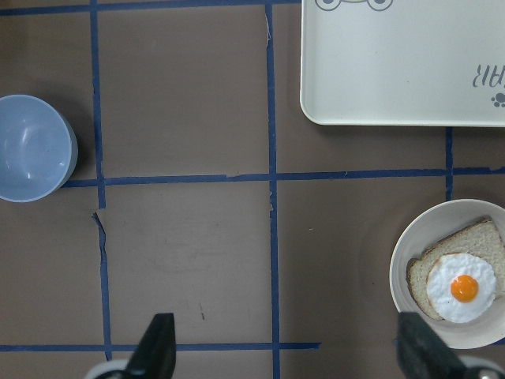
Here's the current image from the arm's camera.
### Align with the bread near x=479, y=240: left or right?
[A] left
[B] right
B

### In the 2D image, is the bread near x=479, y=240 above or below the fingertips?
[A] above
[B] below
A

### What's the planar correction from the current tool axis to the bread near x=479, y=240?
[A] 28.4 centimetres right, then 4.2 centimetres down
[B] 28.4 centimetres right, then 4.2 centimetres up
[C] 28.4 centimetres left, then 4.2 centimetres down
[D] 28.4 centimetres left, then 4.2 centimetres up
A

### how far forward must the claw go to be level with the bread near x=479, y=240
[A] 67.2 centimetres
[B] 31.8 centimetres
B

